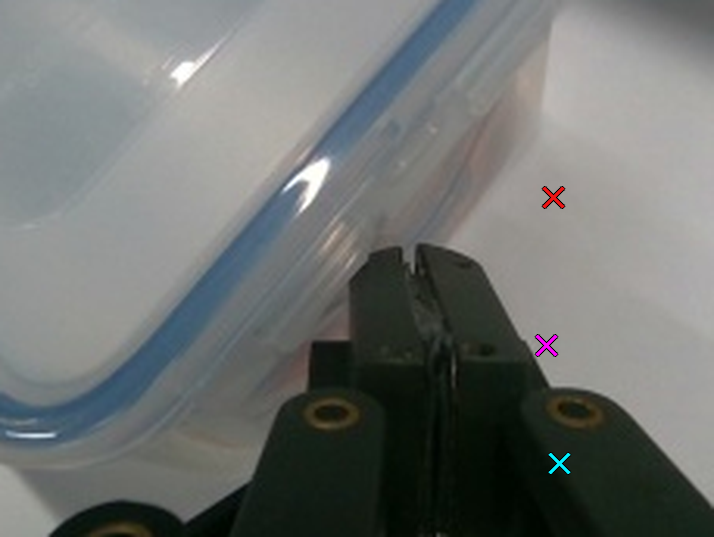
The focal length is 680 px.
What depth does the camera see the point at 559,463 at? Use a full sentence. The z-distance from the camera to the point at 559,463 is 64mm.
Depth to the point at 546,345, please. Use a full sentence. The point at 546,345 is at a depth of 137mm.
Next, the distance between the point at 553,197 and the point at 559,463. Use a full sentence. The direct distance between the point at 553,197 and the point at 559,463 works out to 96mm.
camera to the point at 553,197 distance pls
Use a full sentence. The photo places the point at 553,197 at a depth of 150mm.
